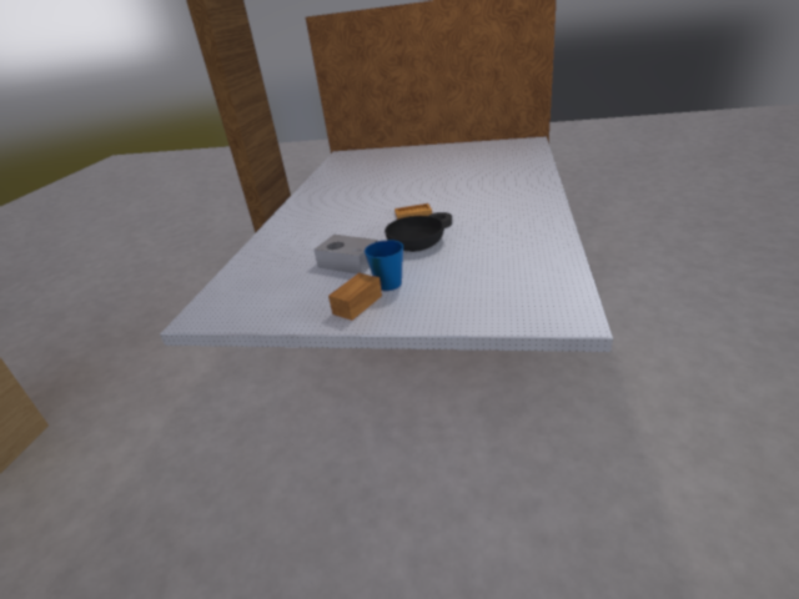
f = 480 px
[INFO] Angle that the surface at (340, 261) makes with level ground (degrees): 90
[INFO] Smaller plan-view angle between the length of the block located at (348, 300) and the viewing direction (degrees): 39
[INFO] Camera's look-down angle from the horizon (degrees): 32
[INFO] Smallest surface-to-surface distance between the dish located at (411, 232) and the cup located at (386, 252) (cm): 8.5
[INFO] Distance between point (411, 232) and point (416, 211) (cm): 11.3
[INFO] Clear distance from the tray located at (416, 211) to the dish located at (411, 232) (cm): 8.5
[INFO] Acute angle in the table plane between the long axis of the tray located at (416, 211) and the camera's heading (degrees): 85
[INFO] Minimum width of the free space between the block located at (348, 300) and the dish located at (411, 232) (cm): 15.6
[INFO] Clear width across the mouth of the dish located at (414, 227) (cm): 13.0
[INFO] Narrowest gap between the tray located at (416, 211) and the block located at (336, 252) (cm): 19.9
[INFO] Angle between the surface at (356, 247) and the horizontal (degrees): 2
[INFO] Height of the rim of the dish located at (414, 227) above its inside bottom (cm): 3.6
